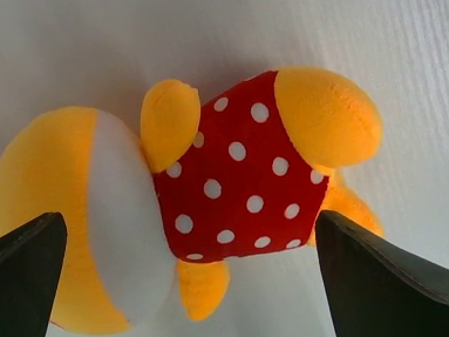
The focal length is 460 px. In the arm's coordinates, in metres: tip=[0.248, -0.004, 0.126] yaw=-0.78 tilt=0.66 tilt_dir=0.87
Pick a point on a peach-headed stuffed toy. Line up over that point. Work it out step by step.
Peach-headed stuffed toy: at (228, 179)
Where the gripper would land: (196, 186)
Error right in the image ≈ 0.013 m
Error up in the image ≈ 0.003 m
Image right, in the arm's axes = (cos(yaw), sin(yaw)) = (cos(-0.78), sin(-0.78)) = (0.711, -0.703)
Image up, in the arm's axes = (-sin(yaw), cos(yaw)) = (0.703, 0.711)
Move = error right * image right + error up * image up = 0.013 * (0.711, -0.703) + 0.003 * (0.703, 0.711) = (0.011, -0.007) m
New position = tip + move = (0.248, -0.004) + (0.011, -0.007) = (0.259, -0.011) m
Distance to move = sqrt(0.011^2 + (-0.007)^2) = 0.013 m
Lined up before moving (within 0.02 m)? 0.013 < 0.02, so yes
